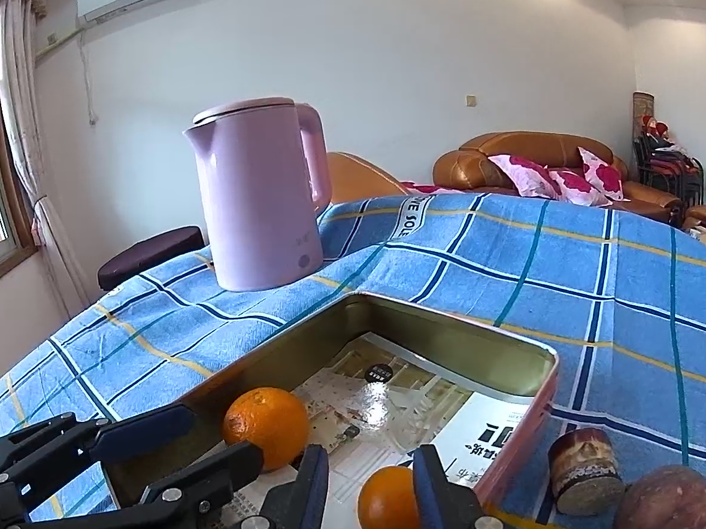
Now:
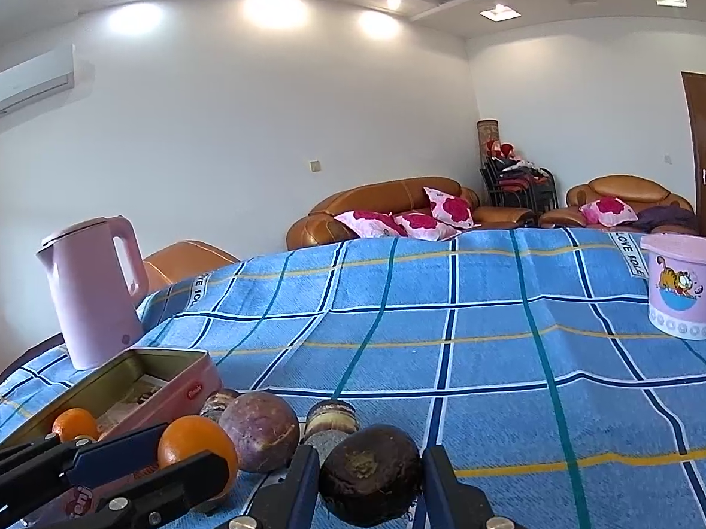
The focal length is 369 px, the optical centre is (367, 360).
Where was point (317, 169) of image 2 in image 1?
[473, 103]
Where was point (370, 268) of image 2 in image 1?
[651, 257]
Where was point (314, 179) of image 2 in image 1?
[469, 114]
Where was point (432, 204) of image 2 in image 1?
[585, 166]
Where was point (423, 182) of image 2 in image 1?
[578, 142]
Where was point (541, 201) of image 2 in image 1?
[688, 191]
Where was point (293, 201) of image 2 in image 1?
[445, 132]
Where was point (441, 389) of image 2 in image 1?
out of view
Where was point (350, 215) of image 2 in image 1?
[505, 158]
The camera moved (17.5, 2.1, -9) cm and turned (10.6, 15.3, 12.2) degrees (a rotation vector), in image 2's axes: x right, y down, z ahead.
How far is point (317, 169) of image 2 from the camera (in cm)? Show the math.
Same point in image 1: (473, 103)
Lens distortion: too large to triangulate
Depth by eye ≈ 262.8 cm
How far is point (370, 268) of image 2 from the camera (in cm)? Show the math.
Same point in image 1: (651, 257)
Lens distortion: too large to triangulate
Depth by eye ≈ 44.7 cm
